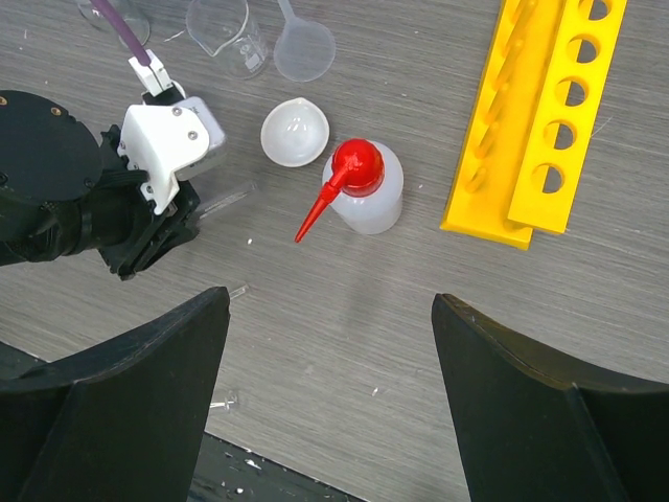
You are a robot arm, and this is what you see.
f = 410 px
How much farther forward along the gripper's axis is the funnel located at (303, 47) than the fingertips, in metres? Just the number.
0.339
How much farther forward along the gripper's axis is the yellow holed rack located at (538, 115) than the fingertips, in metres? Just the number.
0.175
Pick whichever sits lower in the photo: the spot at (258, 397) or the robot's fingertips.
the spot at (258, 397)
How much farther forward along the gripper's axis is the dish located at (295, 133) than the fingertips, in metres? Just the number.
0.256
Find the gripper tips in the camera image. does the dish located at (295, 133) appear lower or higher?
higher
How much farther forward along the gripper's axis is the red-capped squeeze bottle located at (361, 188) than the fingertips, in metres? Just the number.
0.114
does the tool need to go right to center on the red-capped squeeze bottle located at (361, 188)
yes
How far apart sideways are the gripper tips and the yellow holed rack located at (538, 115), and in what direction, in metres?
0.145 to the right
